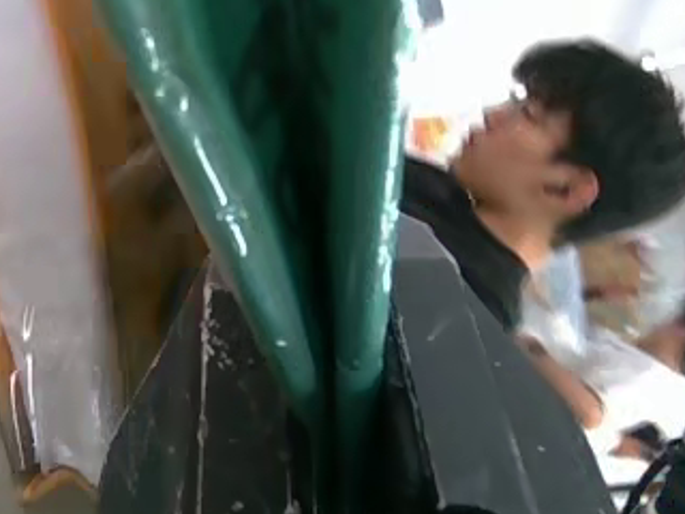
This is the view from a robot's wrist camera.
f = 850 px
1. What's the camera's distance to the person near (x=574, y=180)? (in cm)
approx. 103.0 centimeters
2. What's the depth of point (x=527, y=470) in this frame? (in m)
approx. 0.064 meters
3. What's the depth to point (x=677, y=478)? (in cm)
approx. 37.6 centimeters
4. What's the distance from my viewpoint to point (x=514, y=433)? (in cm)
approx. 6.6 centimeters
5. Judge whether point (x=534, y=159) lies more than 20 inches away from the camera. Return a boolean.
true
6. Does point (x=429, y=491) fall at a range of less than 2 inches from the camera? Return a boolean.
false
